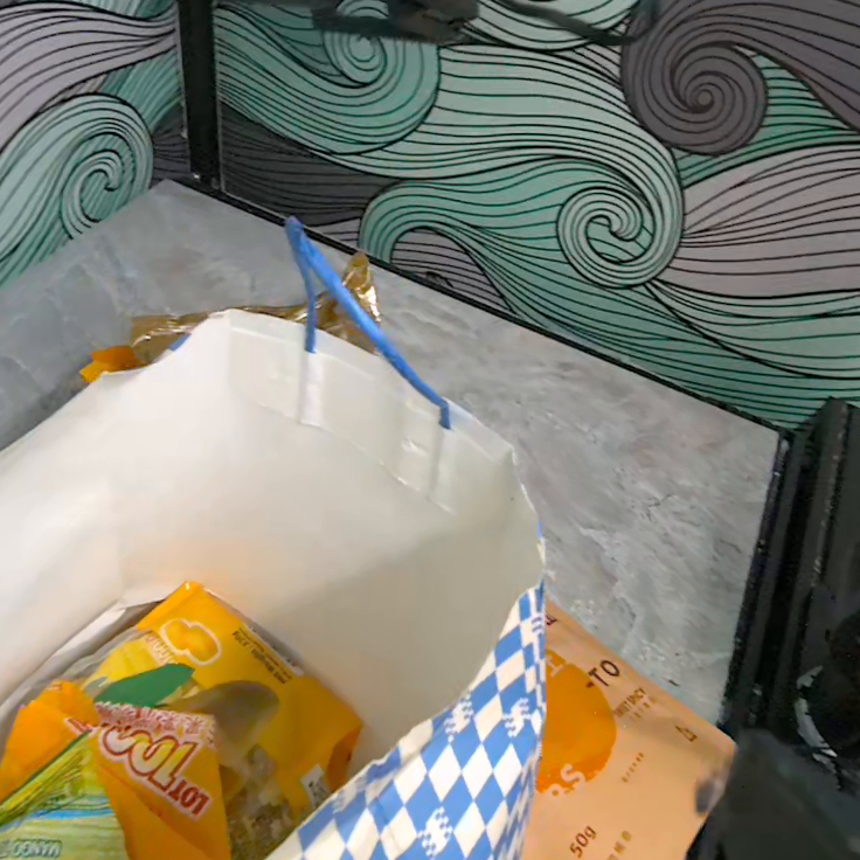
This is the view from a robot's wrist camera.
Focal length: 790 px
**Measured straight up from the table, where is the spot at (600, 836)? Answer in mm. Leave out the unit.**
46

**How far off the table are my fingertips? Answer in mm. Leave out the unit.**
394

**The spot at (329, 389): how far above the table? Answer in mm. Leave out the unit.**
239

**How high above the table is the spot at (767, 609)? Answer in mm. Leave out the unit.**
0

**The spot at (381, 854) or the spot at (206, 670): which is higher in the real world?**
spot at (381, 854)

